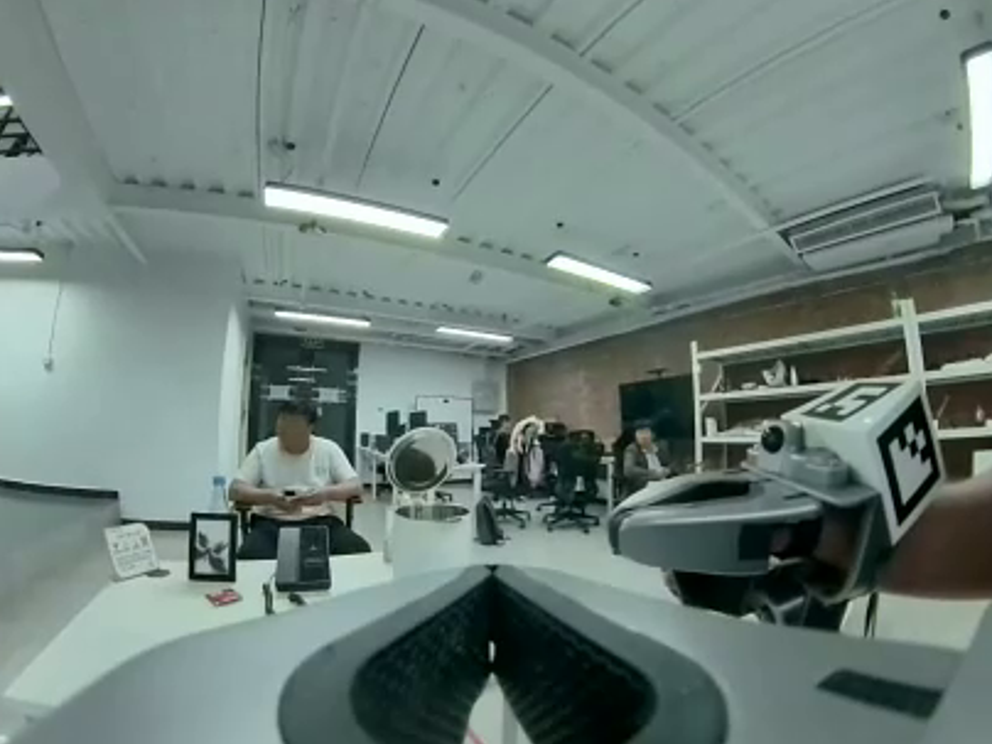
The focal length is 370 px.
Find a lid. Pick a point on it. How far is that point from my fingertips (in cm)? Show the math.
Where the fingertips would meet: at (516, 557), depth ≈ 11.0 cm
Lid: at (421, 462), depth ≈ 65.2 cm
Forward = object depth - fingertip depth = 65.2 - 11.0 = 54.2 cm
Right of the fingertips ≈ -13.4 cm
Down from the fingertips ≈ 8.3 cm
Total distance = sqrt(forward^2 + right^2 + down^2) = sqrt(54.2^2 + (-13.4)^2 + 8.3^2) = 56.4 cm
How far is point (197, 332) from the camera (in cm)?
322.5
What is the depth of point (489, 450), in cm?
485.5
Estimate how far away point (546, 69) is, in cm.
135.3
